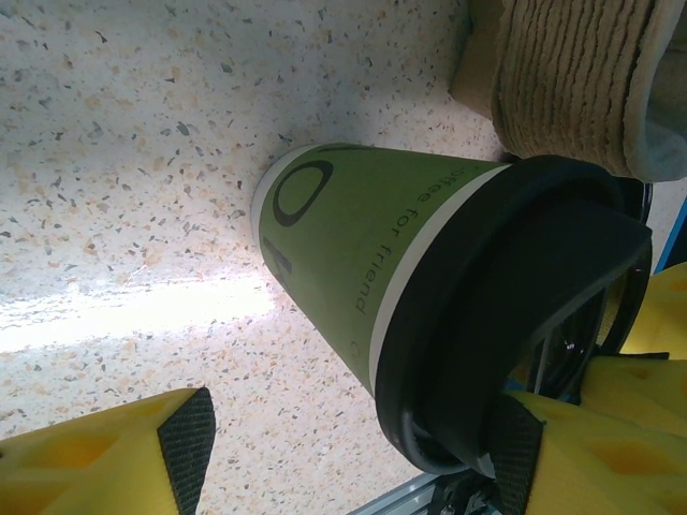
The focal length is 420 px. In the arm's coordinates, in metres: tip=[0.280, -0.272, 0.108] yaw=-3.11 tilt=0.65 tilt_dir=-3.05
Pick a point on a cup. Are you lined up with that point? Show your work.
Cup: pixel (354, 247)
Spot straight below the gripper: (199, 259)
Error right in the image ≈ 0.018 m
Error up in the image ≈ 0.028 m
Image right, in the arm's axes = (cos(yaw), sin(yaw)) = (cos(-3.11), sin(-3.11)) = (-1.000, -0.032)
Image up, in the arm's axes = (-sin(yaw), cos(yaw)) = (0.032, -1.000)
Move = error right × image right + error up × image up = 0.018 × (-1.000, -0.032) + 0.028 × (0.032, -1.000) = (-0.017, -0.029) m
Target = tip + move = (0.280, -0.272) + (-0.017, -0.029) = (0.263, -0.301) m
Distance to move = √((-0.017)² + (-0.029)²) = 0.034 m
Lined up (within 0.02 m)? 0.034 ≥ 0.02, so no
